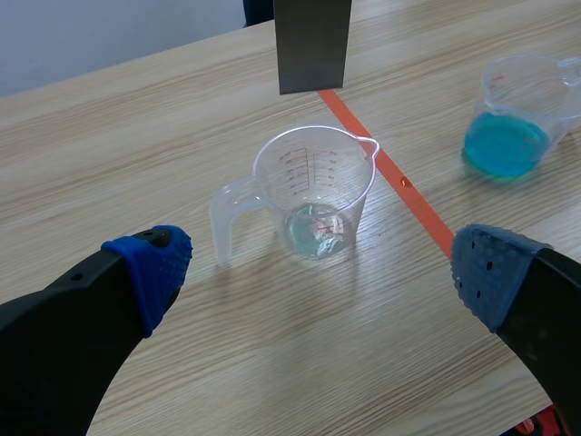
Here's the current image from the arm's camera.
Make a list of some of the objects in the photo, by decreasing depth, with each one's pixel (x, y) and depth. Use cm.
clear plastic measuring cup: [527, 104], 37.0 cm
clear plastic measuring cup: [315, 182], 33.9 cm

